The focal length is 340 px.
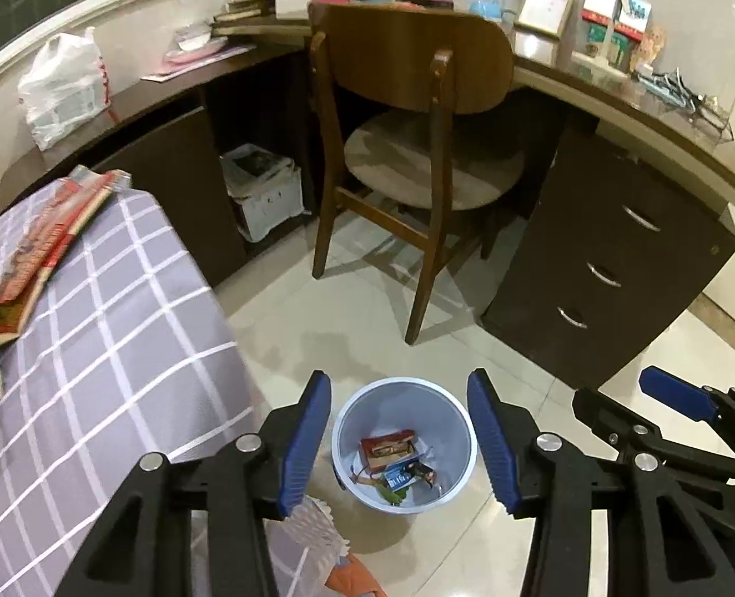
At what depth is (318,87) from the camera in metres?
0.601

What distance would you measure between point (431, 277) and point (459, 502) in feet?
1.795

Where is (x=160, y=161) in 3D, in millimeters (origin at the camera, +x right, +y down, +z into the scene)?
(-479, -303, 631)

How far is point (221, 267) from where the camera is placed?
39.18 inches

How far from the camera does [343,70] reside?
0.551 meters

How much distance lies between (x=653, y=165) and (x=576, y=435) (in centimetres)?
71.5

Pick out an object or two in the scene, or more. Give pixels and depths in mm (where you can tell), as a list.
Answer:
- red-brown box (389, 449): 733 mm
- wooden chair (419, 132): 845 mm
- grey checked cover (92, 349)
- blue packet (400, 476): 691 mm
- white trash bin (456, 485): 487 mm

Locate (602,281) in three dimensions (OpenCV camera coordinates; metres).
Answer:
(0.490, -0.035, 0.596)

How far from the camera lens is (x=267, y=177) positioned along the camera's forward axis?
1.008 metres

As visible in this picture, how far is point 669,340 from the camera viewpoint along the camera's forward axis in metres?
0.914

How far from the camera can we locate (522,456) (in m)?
0.073

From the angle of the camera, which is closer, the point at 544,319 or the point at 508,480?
the point at 508,480

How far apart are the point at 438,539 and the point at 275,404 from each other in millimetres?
523

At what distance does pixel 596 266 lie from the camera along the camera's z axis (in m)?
0.592

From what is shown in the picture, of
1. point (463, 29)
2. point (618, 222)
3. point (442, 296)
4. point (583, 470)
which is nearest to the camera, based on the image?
point (583, 470)

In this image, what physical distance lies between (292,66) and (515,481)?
103.4 cm

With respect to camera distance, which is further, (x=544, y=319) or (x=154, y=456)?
(x=544, y=319)

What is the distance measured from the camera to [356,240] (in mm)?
1204
